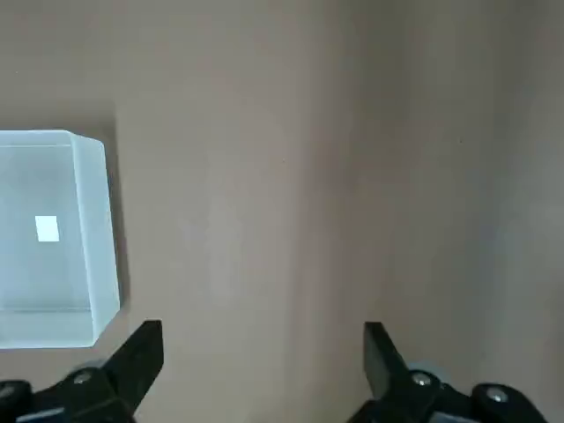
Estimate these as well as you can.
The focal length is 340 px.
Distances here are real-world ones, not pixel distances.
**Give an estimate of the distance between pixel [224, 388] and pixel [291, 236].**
312mm

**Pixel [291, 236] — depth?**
589mm

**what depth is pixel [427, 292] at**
608mm

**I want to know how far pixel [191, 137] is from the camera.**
563mm

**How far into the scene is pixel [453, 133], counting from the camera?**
567mm

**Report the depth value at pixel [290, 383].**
630mm

